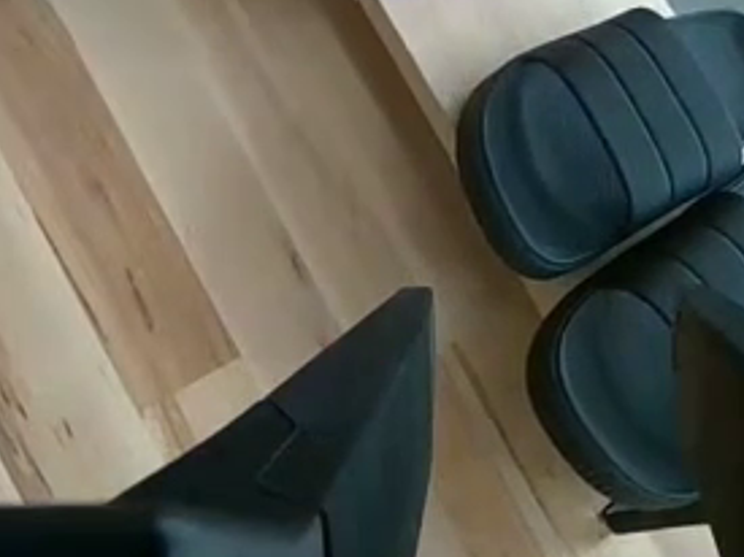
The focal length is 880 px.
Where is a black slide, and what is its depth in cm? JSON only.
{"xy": [612, 120], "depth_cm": 37.1}
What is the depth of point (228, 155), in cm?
37.4
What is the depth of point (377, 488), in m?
0.072
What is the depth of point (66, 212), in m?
0.328
